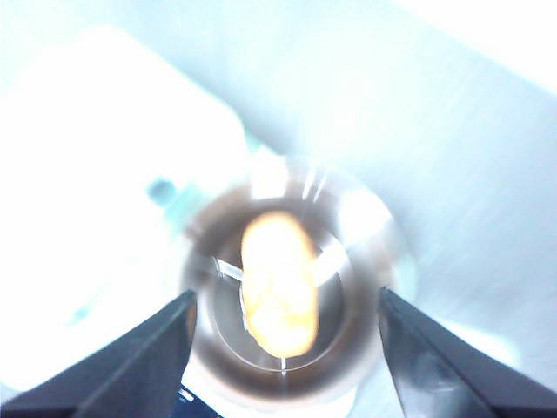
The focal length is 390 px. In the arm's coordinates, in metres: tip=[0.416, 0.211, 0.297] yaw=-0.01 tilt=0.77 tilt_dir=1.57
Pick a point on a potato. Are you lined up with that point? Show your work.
Potato: at (291, 313)
Spot straight below the gripper: (286, 336)
Error right in the picture ≈ 0.003 m
Error up in the picture ≈ 0.012 m
Picture right, in the arm's axes = (cos(yaw), sin(yaw)) = (cos(-0.01), sin(-0.01)) = (1.000, -0.010)
Picture up, in the arm's axes = (-sin(yaw), cos(yaw)) = (0.010, 1.000)
Move = error right × picture right + error up × picture up = 0.003 × (1.000, -0.010) + 0.012 × (0.010, 1.000) = (0.003, 0.012) m
New position = tip + move = (0.416, 0.211) + (0.003, 0.012) = (0.419, 0.223) m
Distance to move = √(0.003² + 0.012²) = 0.012 m
Lined up (within 0.02 m)? 0.012 < 0.02, so yes
